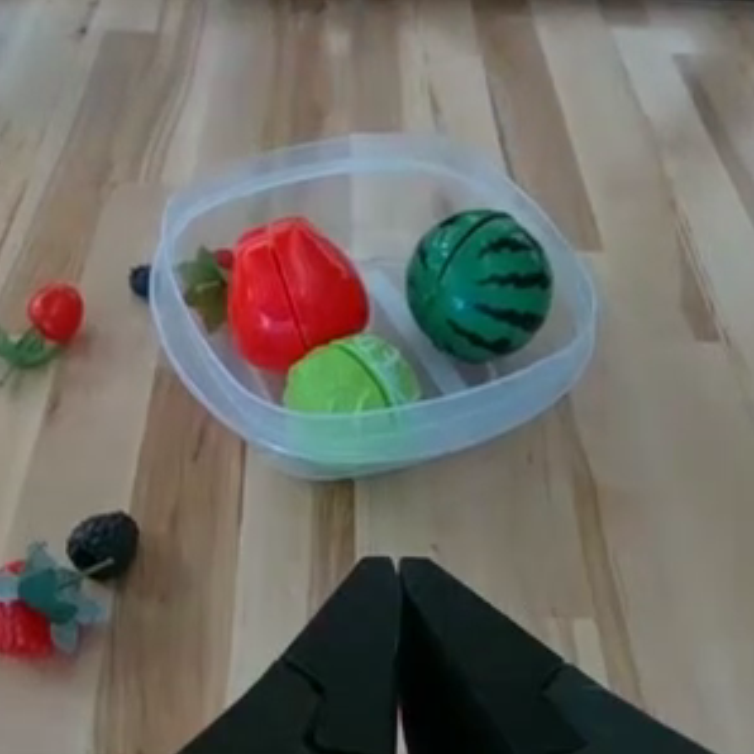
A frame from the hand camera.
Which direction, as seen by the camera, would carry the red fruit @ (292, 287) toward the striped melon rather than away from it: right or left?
Right.
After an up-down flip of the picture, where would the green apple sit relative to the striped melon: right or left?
Left.
